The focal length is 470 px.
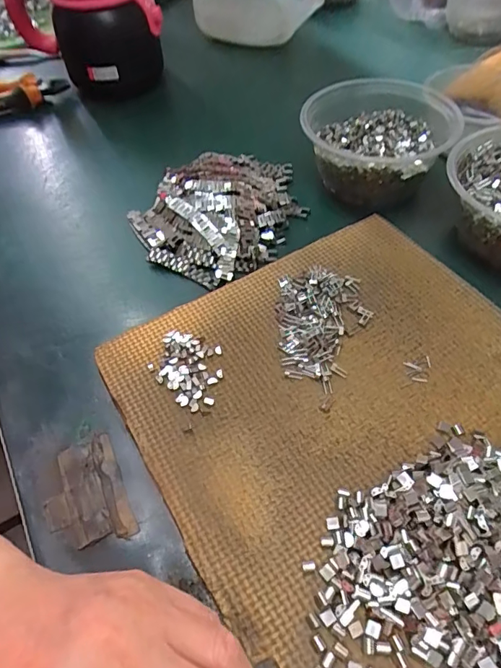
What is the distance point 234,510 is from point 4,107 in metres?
0.540

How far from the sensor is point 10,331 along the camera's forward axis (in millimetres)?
363

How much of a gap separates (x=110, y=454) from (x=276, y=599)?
0.132 meters

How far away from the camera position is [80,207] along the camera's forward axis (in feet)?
1.499

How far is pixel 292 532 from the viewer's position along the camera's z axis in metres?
0.254

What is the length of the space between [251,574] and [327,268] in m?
0.223

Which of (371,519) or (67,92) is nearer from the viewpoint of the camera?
(371,519)

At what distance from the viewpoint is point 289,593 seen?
0.775 ft

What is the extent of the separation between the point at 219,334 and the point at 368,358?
0.106m

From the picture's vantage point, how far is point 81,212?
1.479 feet

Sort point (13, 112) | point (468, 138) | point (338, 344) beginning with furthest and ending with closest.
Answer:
point (13, 112) > point (468, 138) > point (338, 344)

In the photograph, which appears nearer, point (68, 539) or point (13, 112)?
point (68, 539)

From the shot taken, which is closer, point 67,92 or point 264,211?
point 264,211

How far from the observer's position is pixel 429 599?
0.734ft

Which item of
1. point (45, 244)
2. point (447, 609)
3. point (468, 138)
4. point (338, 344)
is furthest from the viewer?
point (45, 244)

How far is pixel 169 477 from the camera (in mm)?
278

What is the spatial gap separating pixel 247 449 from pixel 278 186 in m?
0.260

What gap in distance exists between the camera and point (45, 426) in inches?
12.37

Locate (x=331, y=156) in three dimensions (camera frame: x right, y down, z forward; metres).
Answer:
(0.073, -0.158, 0.421)

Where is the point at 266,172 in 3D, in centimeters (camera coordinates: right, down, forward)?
(1.5, -15.1, 44.2)

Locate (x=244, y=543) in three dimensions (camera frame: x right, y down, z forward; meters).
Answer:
(-0.003, 0.112, 0.251)

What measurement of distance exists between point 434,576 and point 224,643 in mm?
107

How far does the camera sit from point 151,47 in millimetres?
523
